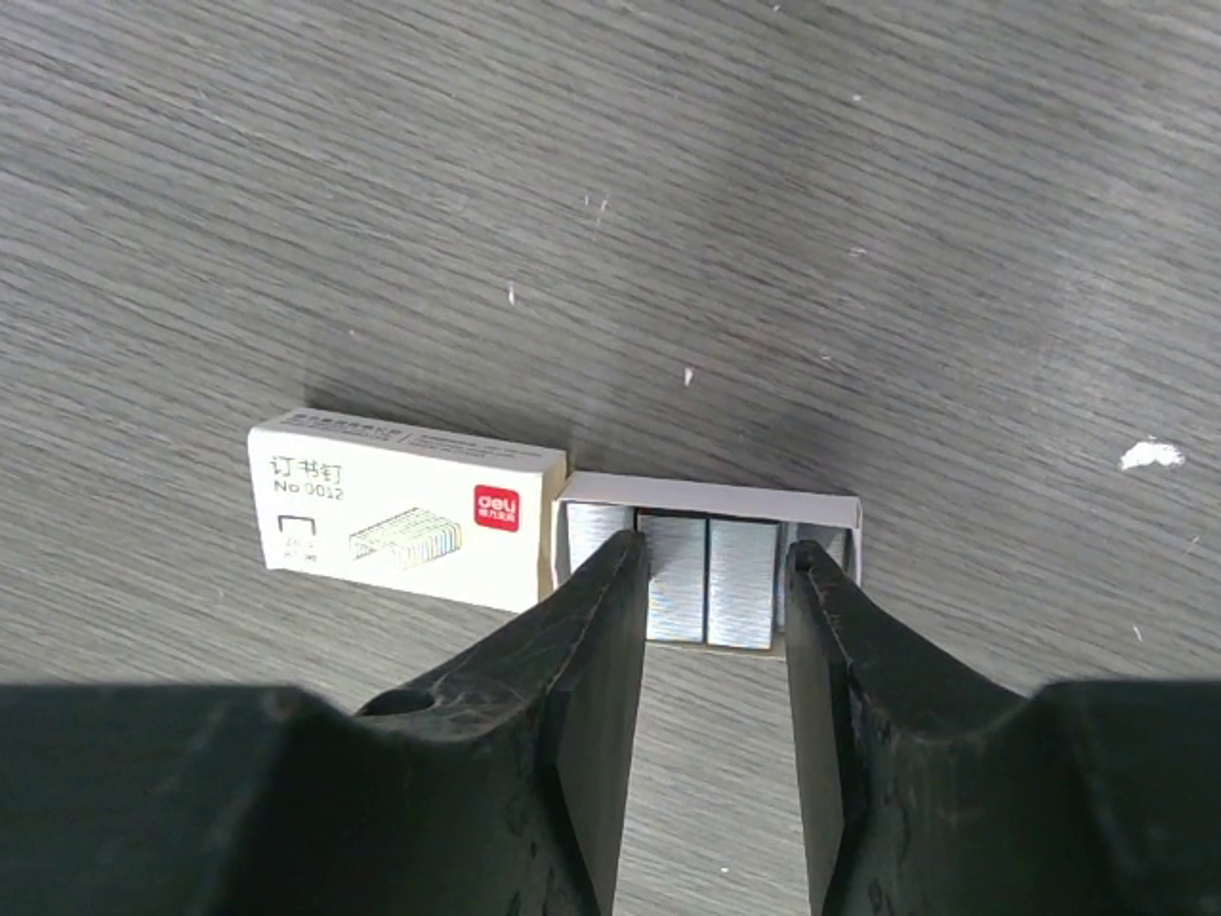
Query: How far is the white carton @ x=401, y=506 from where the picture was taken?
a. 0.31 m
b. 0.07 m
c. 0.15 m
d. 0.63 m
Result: c.
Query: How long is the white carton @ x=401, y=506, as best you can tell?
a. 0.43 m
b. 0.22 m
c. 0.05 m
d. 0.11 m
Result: c.
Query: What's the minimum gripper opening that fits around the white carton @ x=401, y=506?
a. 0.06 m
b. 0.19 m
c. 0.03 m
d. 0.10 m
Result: c.
